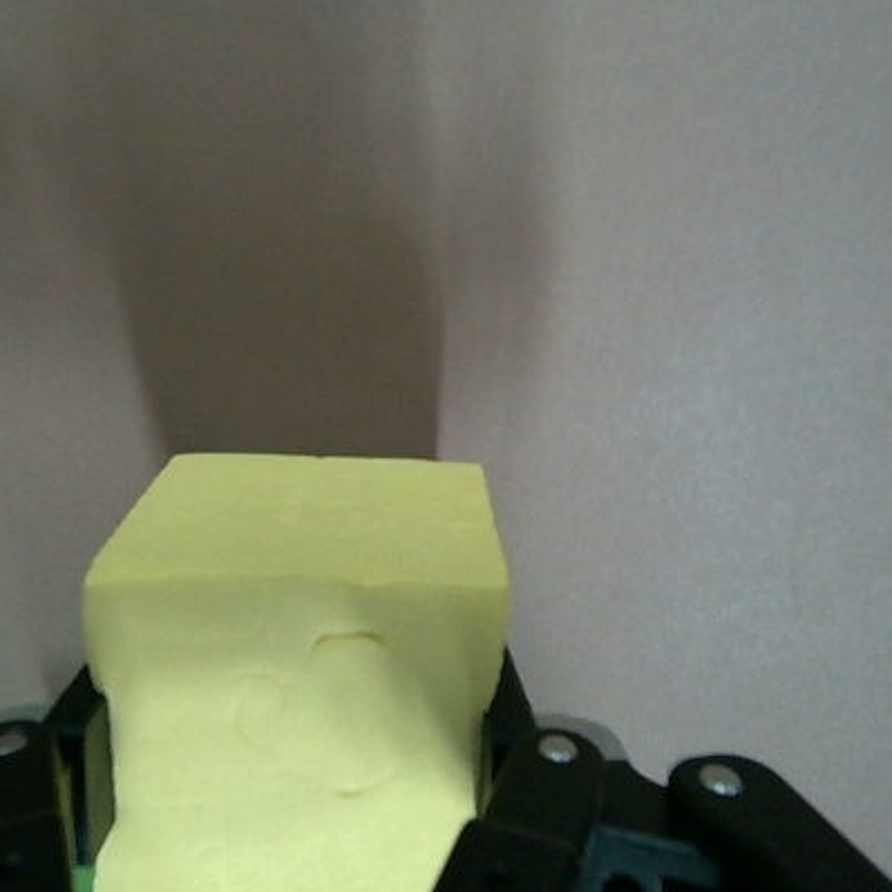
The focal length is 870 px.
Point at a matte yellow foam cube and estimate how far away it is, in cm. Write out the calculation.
Location: (298, 613)
Edges: (95, 672), (497, 672)
Span in pixels = 497 - 95 = 402 px
Actual span ~ 5.8 cm
Distance = focal length * actual span / span in pixels = 870 * 5.8 / 402 = 12.6 cm
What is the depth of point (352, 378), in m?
0.209
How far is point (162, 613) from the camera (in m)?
0.122
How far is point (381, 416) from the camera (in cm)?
21.0
